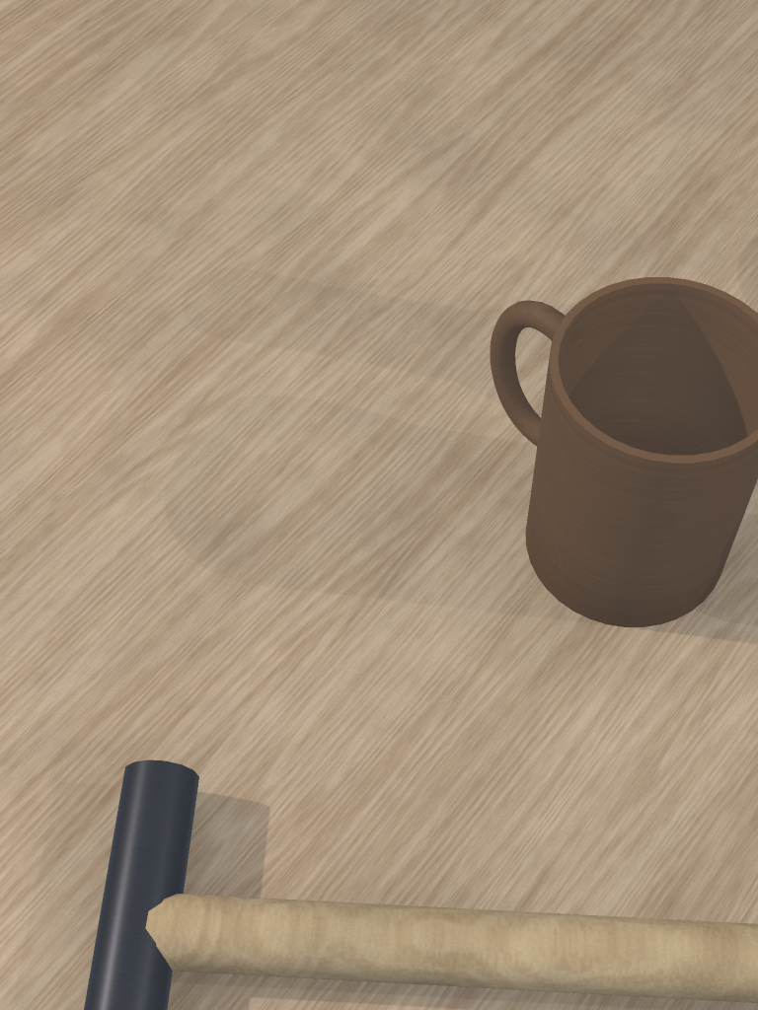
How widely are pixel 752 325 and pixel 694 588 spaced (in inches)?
4.08

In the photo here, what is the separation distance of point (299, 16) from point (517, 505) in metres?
0.335

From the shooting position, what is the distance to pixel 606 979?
1.421ft

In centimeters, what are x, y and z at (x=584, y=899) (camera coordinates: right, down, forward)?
(7.1, 13.6, 46.8)

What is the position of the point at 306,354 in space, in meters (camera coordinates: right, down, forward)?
(-0.032, -0.067, 0.604)

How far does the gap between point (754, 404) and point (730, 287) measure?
0.154 metres

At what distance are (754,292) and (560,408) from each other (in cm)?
21.3

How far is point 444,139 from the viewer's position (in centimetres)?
67.9

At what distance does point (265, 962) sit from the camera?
0.438 m

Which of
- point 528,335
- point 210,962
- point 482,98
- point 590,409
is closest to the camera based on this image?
point 210,962

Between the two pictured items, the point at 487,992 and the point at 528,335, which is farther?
the point at 528,335

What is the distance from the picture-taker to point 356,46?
72.0 centimetres

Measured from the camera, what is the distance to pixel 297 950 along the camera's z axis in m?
0.437

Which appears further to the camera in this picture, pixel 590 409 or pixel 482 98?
pixel 482 98

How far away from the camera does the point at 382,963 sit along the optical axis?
43.6cm

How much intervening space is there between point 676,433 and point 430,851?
19.2 cm

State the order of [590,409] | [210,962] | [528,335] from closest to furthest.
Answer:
[210,962] → [590,409] → [528,335]

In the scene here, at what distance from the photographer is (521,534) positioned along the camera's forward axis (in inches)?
21.66

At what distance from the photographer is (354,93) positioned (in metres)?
0.699

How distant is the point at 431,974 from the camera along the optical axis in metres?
0.436

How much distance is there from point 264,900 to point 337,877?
0.034 meters

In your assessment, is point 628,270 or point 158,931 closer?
point 158,931

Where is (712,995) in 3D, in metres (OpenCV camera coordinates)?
(0.107, 0.158, 0.434)
